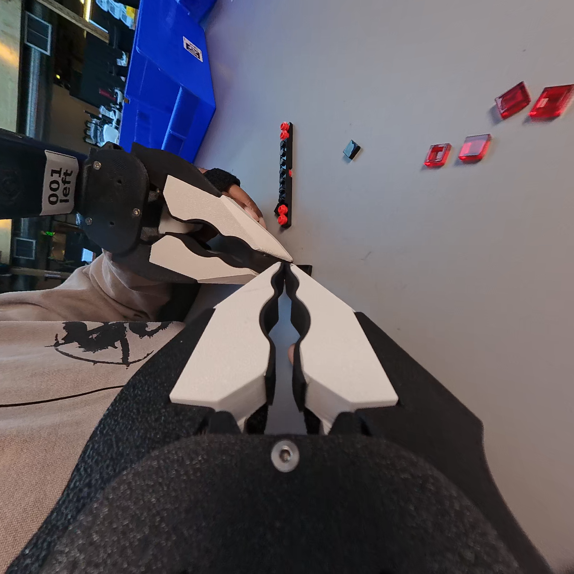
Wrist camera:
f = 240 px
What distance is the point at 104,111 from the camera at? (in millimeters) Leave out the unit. 3568
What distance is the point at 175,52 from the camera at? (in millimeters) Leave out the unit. 338
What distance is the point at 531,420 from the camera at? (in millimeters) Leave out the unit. 75
